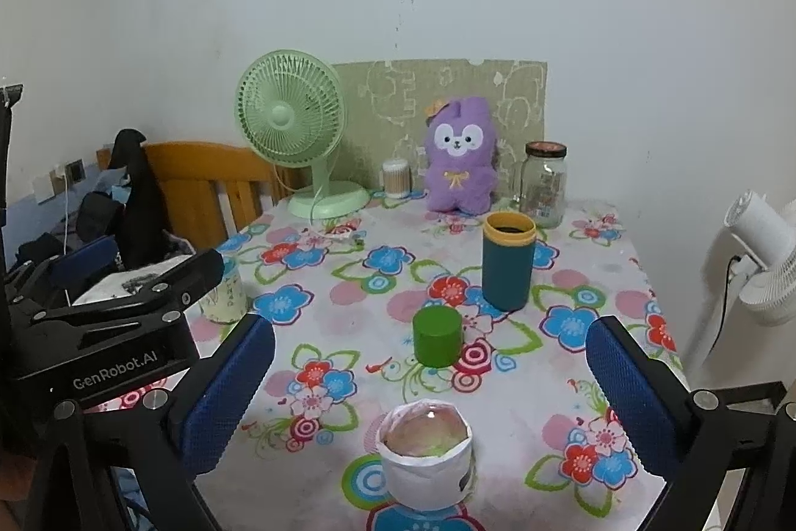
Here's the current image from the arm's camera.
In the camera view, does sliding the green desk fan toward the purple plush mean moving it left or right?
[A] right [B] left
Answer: [A]
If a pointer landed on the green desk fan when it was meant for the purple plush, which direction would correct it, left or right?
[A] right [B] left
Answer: [A]
